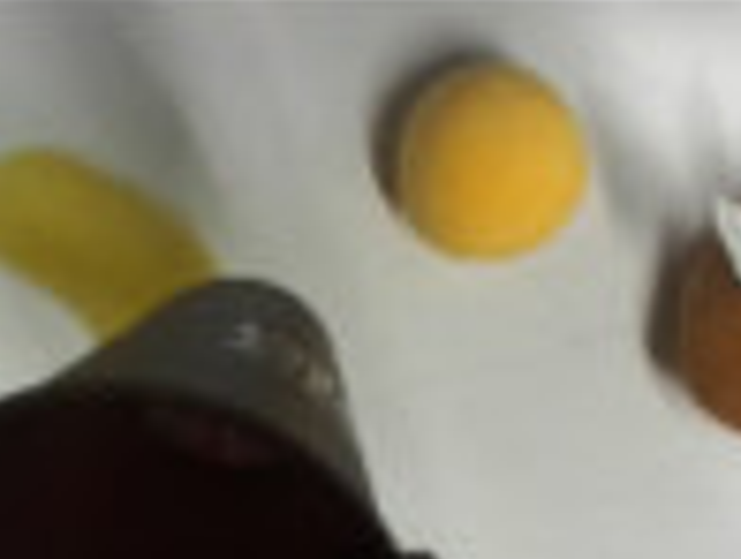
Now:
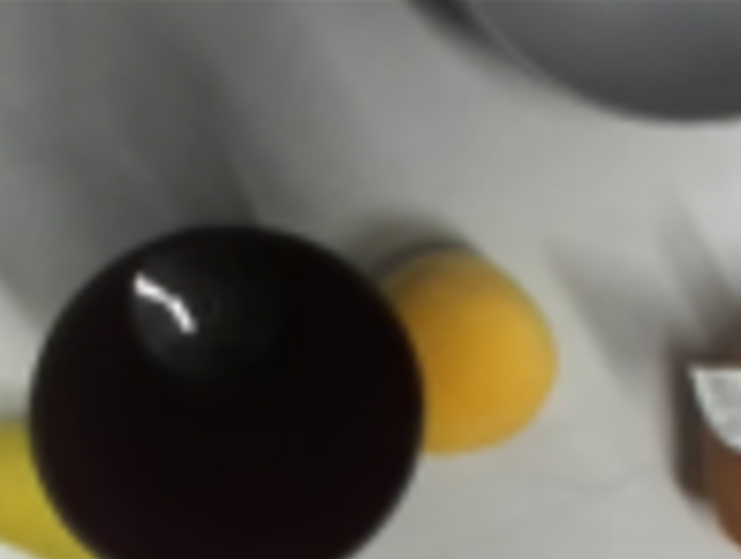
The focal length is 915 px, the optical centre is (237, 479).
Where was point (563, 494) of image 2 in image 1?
[546, 343]
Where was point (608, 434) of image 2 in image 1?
[597, 290]
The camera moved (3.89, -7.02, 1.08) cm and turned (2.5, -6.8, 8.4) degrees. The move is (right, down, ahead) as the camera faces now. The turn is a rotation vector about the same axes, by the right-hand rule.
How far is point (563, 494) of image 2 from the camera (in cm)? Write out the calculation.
Same point in image 1: (546, 343)
Lens distortion: small
With the camera's turn undone = (546, 343) rotated by (-2.5, 6.8, -8.4) degrees = (648, 324)
Disparity in y = 324 - 494 = -170 px
Pixels from centre = 324 - 479 = -155 px
Depth = (focal length · move down - pixels from centre · move ahead) / disparity = (915 · (-7.02) - (-155) · 1.08) / (-170) = (-6423.3 - (-167.4)) / (-170) = -6255.9 / (-170) = 36.8 cm
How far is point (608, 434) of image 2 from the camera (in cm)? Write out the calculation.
Same point in image 1: (597, 290)
Lens distortion: small
With the camera's turn undone = (597, 290) rotated by (-2.5, 6.8, -8.4) degrees = (694, 261)
Disparity in y = 261 - 434 = -173 px
Pixels from centre = 261 - 479 = -218 px
Depth = (focal length · move down - pixels from centre · move ahead) / disparity = (915 · (-7.02) - (-218) · 1.08) / (-173) = (-6423.3 - (-235.44)) / (-173) = -6187.86 / (-173) = 35.8 cm
